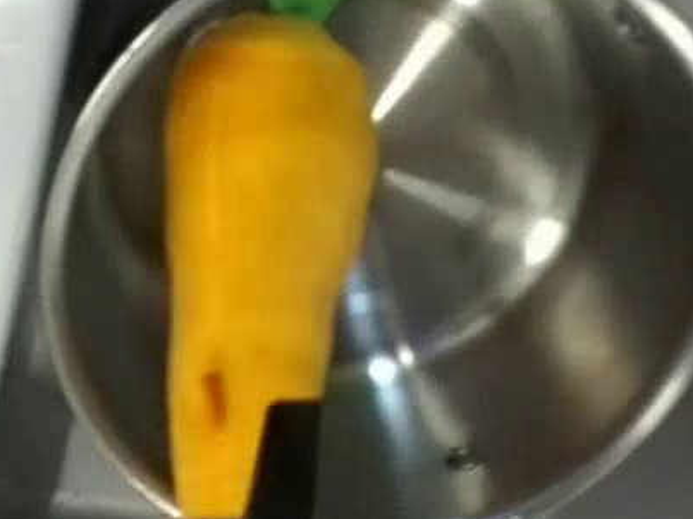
Compute the depth of the spot at pixel (401, 45) in camera coordinates.
Answer: 0.269 meters from the camera.
Compute the depth of the spot at pixel (439, 293) in camera coordinates.
Answer: 0.294 meters from the camera.
Compute the depth of the spot at pixel (28, 66) in camera coordinates.
Answer: 0.198 meters from the camera.
Compute the depth of the spot at pixel (606, 42) in camera coordinates.
Answer: 0.253 meters from the camera.
Compute the depth of the spot at pixel (563, 224) in camera coordinates.
Answer: 0.283 meters from the camera.
